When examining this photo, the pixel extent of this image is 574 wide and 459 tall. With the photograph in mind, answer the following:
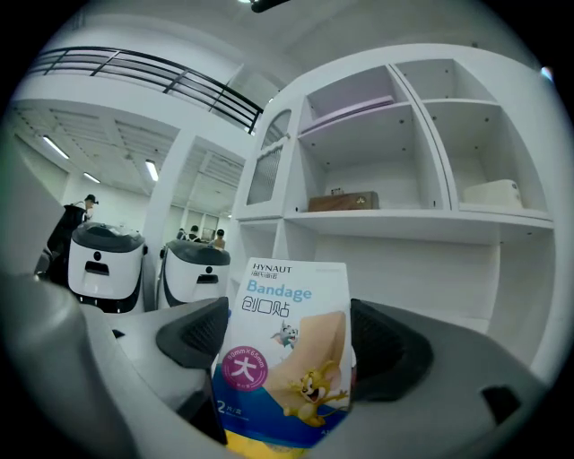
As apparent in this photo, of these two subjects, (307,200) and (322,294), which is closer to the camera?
(322,294)

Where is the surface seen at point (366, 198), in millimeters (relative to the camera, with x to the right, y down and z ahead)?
(204, -79, 317)

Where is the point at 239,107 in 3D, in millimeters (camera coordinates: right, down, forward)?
(-902, -2303, 1949)

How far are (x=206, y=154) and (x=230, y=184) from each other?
1.071m

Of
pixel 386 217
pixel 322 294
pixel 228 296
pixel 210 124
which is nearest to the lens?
pixel 322 294

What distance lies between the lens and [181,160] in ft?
4.175

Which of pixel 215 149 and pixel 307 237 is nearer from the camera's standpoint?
pixel 307 237

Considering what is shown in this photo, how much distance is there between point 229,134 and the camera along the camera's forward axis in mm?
1653

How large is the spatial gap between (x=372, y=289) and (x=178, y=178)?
1.987 m

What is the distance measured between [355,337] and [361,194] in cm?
34.3

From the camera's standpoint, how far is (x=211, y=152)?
1861 millimetres

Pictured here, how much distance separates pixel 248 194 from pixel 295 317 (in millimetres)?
573

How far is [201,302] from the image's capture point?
0.225ft

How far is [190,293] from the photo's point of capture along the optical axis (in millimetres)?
774

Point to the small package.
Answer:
[284,350]

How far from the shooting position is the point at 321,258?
59.8cm

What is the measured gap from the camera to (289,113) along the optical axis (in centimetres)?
53.6

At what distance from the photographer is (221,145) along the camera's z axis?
1606 mm
